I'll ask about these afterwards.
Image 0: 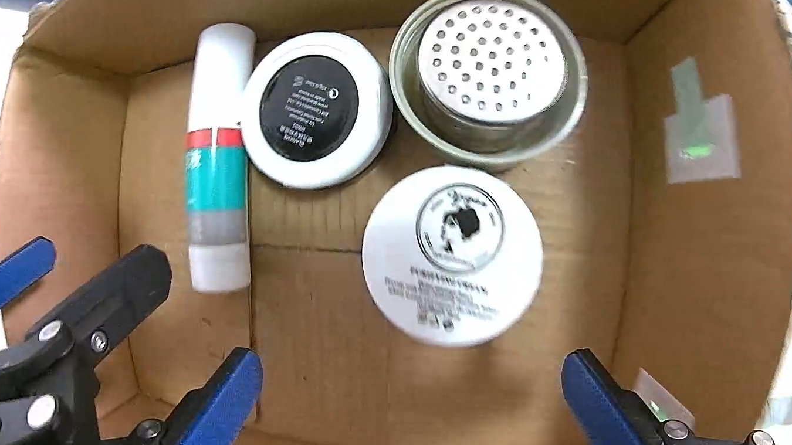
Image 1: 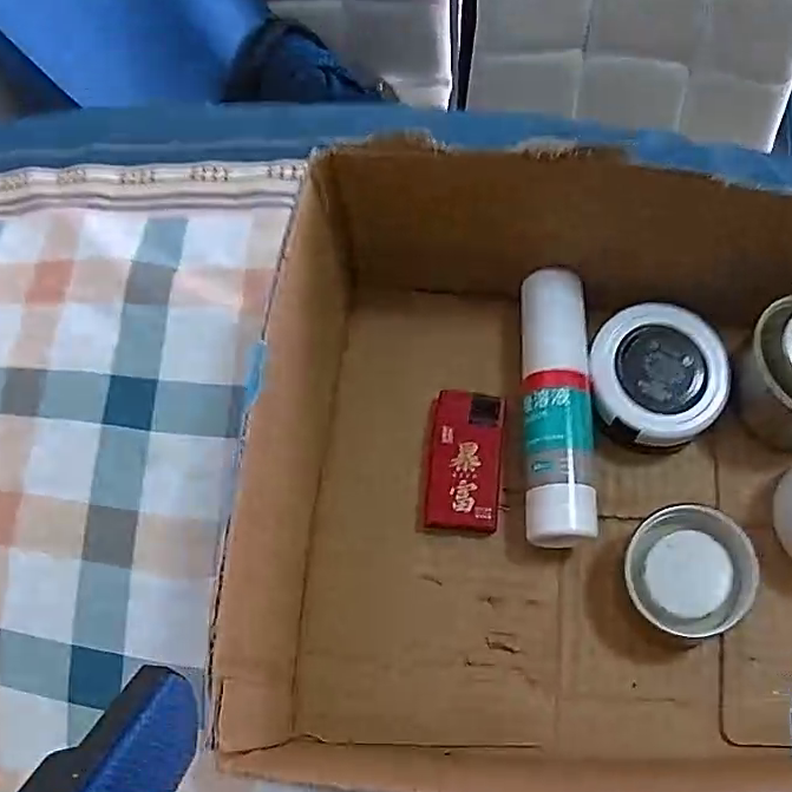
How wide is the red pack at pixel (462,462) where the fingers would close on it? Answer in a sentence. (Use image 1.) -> The red pack at pixel (462,462) measures 3.6 cm across.
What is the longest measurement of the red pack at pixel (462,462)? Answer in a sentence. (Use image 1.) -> Judging from the image, the red pack at pixel (462,462) is about 7.1 cm long.
